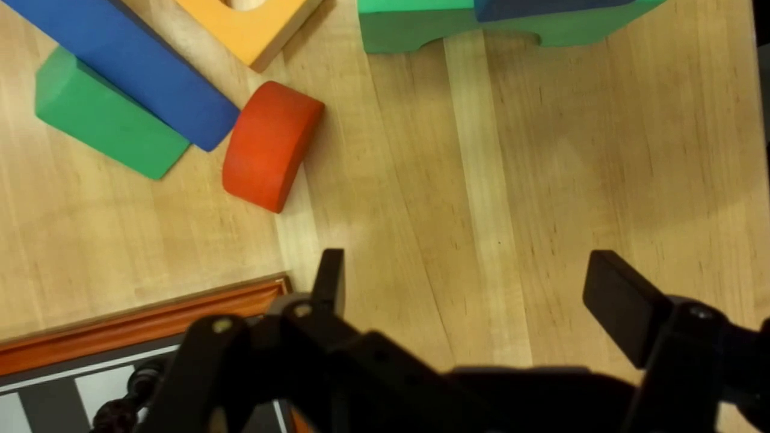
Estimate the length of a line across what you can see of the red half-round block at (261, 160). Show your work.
True size ≈ 7.6 cm
Edges: (244, 200), (293, 89)
Apparent size = √((293 − 244)² + (200 − 89)²) = 121 px
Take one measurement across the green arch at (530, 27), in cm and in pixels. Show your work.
True size ≈ 14.9 cm
Edges: (360, 27), (624, 27)
Apparent size = 624 − 360 = 264 px
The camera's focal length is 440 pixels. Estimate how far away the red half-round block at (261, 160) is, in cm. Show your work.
Depth = focal length × true size ÷ apparent size = 440 × 7.6 ÷ 121 = 27.6 cm
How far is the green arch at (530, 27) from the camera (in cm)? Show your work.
Depth = focal length × true size ÷ apparent size = 440 × 14.9 ÷ 264 = 24.8 cm
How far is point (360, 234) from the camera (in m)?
0.30
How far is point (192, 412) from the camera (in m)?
0.08
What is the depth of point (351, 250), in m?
0.30
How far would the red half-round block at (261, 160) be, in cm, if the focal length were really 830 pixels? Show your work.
Depth = focal length × true size ÷ apparent size = 830 × 7.6 ÷ 121 = 52.1 cm
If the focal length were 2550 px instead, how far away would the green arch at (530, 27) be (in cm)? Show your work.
Depth = focal length × true size ÷ apparent size = 2550 × 14.9 ÷ 264 = 143.9 cm
